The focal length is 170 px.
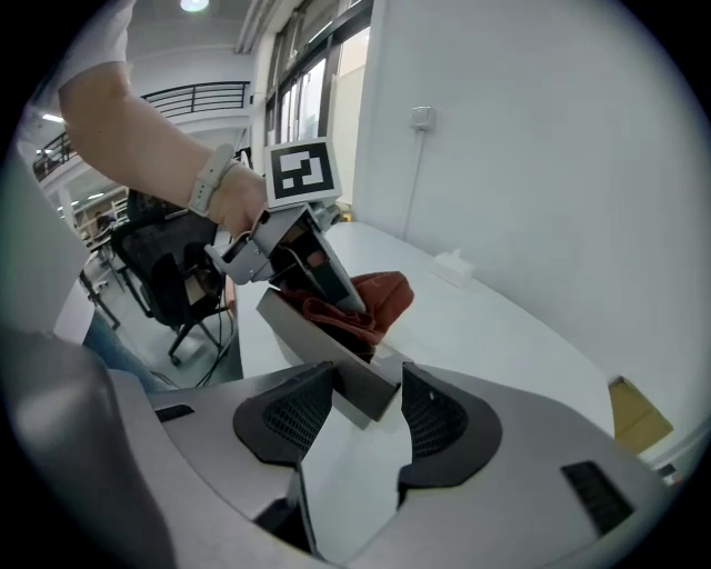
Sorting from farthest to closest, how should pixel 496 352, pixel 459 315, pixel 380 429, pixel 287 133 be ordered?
1. pixel 287 133
2. pixel 459 315
3. pixel 496 352
4. pixel 380 429

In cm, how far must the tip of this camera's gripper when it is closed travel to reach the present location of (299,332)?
5.2

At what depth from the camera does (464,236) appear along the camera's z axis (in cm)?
52.8

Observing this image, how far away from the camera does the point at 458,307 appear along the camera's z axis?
1.135 feet

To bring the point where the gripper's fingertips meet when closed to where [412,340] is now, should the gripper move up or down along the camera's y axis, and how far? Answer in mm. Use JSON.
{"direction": "down", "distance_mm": 48}

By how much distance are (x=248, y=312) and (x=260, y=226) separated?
20.9 centimetres

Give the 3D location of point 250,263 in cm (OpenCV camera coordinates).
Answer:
(-10.8, -1.6, 14.6)

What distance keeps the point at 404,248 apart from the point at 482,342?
43.3 cm

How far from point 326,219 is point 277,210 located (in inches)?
2.12

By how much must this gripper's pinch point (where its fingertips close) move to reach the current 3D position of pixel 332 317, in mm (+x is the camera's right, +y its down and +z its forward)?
(-21, -17, 55)

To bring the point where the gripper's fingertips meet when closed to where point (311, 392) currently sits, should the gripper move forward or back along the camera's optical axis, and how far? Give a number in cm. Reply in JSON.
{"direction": "back", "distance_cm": 2.4}

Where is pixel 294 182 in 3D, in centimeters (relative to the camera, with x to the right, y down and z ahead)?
(-5.5, -8.0, 12.2)

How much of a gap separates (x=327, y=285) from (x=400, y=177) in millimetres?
688

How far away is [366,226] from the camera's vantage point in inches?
33.05

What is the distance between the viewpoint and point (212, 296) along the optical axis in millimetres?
727

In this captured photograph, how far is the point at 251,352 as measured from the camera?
20.3 centimetres

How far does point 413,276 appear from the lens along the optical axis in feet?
1.460

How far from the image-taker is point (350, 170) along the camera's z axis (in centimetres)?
125.9

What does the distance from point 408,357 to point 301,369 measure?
19.0cm

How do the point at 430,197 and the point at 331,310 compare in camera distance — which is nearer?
the point at 331,310

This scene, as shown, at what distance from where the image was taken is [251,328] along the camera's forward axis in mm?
239

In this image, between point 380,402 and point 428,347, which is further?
point 428,347

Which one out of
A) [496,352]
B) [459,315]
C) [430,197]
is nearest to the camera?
[496,352]

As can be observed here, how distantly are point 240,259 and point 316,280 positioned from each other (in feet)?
0.257

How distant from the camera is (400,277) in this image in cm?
19.4

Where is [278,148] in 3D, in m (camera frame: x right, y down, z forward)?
(-0.073, -0.115, 0.116)

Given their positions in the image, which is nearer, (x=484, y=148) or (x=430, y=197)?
(x=484, y=148)
